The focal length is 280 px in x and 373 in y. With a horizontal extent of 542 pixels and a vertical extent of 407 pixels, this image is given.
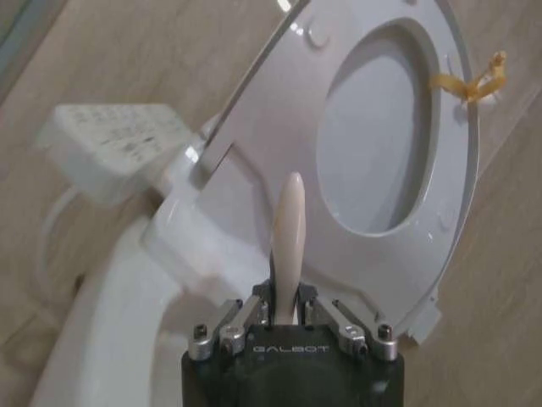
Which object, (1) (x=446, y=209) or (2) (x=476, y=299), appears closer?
(1) (x=446, y=209)

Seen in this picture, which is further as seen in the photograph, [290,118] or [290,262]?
[290,118]

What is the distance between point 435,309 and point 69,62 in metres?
1.032

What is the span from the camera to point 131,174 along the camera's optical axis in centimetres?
25.2

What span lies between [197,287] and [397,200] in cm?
34.4

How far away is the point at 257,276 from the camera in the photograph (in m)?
0.425

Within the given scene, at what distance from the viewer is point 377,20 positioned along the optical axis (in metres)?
0.458

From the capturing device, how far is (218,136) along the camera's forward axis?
0.399 metres

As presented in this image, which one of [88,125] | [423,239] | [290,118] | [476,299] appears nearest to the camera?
[88,125]

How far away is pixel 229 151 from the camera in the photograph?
0.409 m

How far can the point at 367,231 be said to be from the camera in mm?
475

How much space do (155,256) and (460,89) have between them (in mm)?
559

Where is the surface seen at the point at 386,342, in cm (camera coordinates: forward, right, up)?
(12.1, 5.0, -4.4)

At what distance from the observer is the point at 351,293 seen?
0.467 m

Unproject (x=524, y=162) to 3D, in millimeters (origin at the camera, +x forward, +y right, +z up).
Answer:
(794, 729, 100)

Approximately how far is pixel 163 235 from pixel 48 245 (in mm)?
514

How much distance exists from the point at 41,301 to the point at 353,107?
787mm

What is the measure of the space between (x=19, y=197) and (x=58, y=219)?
8.0cm

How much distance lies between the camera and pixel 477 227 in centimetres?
80.4

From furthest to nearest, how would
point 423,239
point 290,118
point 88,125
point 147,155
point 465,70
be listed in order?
point 465,70, point 423,239, point 290,118, point 147,155, point 88,125

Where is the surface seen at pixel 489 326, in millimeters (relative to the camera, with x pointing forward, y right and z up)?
(641, 507, -206)

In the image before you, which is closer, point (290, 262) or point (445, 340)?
point (290, 262)

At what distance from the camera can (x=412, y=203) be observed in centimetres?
46.1
